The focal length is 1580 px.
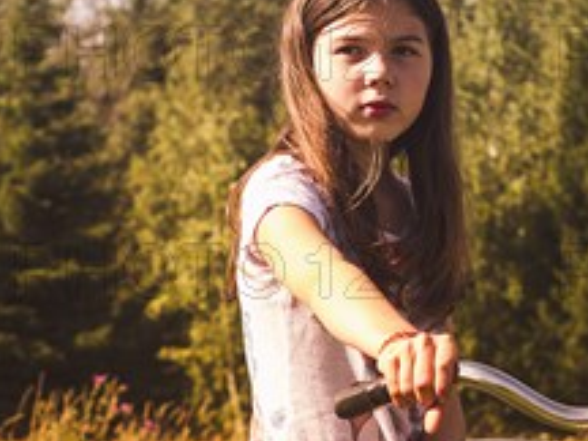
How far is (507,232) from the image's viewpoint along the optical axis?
28.5 m

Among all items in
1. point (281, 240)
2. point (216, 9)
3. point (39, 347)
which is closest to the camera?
point (281, 240)

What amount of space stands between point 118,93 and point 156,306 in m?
16.3

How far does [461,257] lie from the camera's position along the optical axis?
2.47 m

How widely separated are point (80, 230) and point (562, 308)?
8675mm

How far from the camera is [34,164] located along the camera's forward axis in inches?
1098

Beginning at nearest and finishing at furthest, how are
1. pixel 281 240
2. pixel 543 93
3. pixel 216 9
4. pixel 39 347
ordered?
pixel 281 240
pixel 39 347
pixel 543 93
pixel 216 9

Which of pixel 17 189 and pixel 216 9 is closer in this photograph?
pixel 17 189

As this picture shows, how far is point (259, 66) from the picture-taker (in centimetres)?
3781

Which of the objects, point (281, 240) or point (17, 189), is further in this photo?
point (17, 189)

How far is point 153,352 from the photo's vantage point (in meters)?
29.8

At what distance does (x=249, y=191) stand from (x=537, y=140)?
1101 inches

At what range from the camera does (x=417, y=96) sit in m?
2.41

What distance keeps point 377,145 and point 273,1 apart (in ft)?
127

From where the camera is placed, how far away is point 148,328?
29.5 metres

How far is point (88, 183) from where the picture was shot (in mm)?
28250

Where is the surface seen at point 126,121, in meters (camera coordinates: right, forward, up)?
(-4.49, 42.59, 2.65)

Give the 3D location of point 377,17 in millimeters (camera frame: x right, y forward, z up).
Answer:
(122, 2350, 297)

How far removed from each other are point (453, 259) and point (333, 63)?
0.36 metres

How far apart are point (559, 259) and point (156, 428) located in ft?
67.5

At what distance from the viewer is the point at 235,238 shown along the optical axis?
93.0 inches

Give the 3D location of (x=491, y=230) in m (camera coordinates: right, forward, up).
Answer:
(3.55, 28.53, -0.18)

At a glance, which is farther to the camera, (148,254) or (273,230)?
(148,254)
